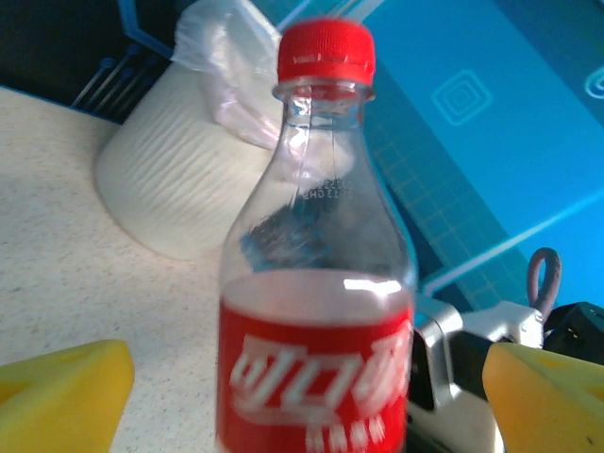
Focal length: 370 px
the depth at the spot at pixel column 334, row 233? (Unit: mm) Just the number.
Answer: 104
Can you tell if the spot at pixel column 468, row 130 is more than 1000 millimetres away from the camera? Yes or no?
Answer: no
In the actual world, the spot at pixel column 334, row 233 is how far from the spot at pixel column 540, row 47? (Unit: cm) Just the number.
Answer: 65.1
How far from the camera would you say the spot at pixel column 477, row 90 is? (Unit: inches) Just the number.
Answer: 23.8
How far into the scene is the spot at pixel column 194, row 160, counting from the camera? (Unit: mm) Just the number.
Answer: 428
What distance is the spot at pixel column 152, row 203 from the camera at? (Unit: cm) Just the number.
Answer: 46.5
